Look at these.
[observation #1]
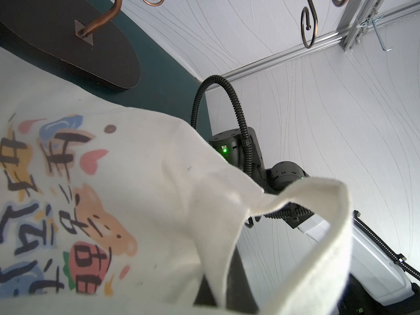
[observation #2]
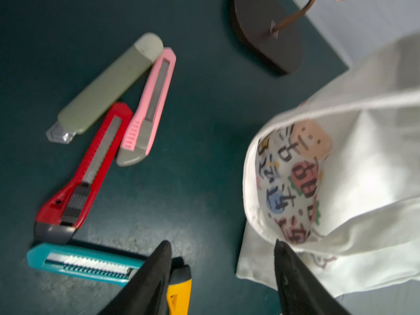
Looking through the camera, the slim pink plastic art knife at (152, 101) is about 233 millimeters away.
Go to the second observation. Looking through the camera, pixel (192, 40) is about 270 millimeters away.
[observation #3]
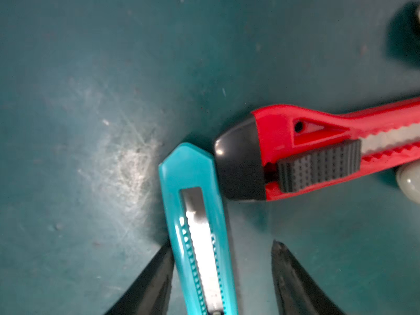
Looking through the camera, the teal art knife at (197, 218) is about 82 millimeters away.
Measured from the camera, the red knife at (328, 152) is 62 millimeters away.
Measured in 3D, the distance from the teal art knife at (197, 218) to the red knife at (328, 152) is 60 millimeters.
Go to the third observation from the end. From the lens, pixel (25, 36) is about 204 millimeters away.
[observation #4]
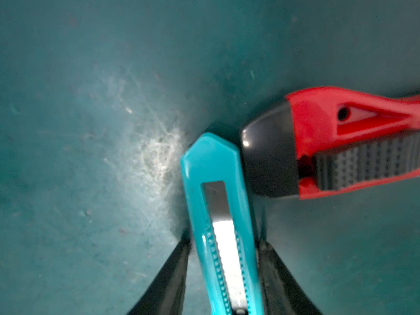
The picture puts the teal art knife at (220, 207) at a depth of 74 millimeters.
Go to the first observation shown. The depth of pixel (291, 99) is 662 millimeters.
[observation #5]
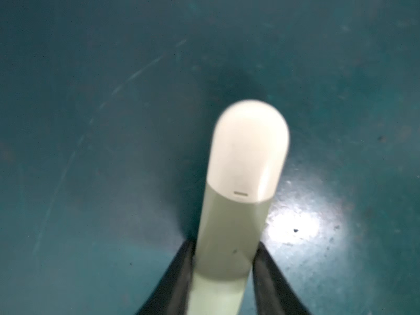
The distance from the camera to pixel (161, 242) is 95 millimeters.
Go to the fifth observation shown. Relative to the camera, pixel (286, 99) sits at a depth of 68 millimeters.
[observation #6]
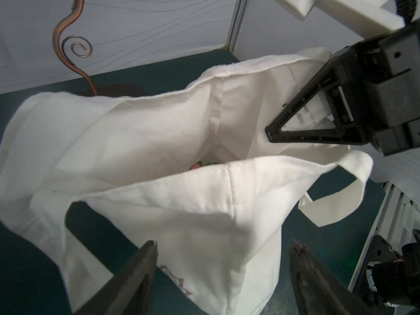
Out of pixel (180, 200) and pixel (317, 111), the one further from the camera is pixel (317, 111).
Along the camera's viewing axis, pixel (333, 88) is 126 millimeters out.
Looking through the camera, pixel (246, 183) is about 107 millimeters away.
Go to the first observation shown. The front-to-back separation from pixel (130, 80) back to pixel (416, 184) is 164 millimeters.
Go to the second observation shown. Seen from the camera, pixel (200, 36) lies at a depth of 277 millimeters.
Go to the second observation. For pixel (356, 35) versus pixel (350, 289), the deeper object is pixel (356, 35).
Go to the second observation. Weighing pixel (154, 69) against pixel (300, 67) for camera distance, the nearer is pixel (154, 69).
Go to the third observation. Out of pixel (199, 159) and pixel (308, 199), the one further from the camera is pixel (308, 199).
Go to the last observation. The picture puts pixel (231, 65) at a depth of 160 millimeters.
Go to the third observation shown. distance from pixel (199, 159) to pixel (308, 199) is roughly 65 millimeters
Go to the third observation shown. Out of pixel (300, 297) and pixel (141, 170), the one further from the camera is pixel (141, 170).
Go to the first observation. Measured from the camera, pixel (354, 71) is 578 millimeters away.
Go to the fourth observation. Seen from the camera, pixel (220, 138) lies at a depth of 67 millimeters.
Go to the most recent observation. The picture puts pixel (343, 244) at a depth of 370 millimeters.
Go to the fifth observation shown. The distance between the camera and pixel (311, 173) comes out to 76 millimeters.
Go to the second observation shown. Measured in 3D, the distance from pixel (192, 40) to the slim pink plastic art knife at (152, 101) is 117 millimeters.
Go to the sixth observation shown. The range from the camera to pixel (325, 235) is 372 millimeters.
